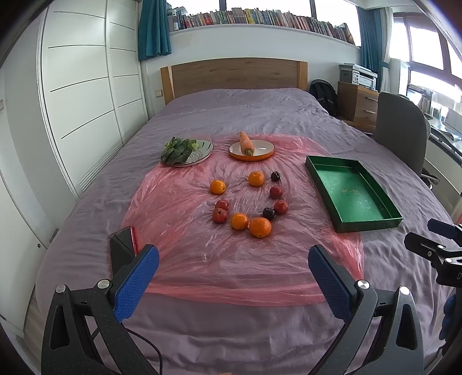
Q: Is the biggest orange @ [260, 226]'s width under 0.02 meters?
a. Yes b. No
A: b. No
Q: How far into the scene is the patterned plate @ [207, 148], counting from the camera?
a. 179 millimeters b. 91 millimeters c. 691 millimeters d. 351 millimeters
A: c. 691 millimeters
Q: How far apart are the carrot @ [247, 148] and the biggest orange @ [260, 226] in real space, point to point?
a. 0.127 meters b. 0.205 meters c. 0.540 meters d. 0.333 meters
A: d. 0.333 meters
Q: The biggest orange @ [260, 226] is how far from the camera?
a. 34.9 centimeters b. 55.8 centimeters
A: a. 34.9 centimeters
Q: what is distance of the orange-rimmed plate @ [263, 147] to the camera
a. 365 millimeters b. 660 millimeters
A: b. 660 millimeters
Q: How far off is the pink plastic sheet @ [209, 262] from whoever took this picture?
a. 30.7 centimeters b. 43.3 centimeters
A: a. 30.7 centimeters
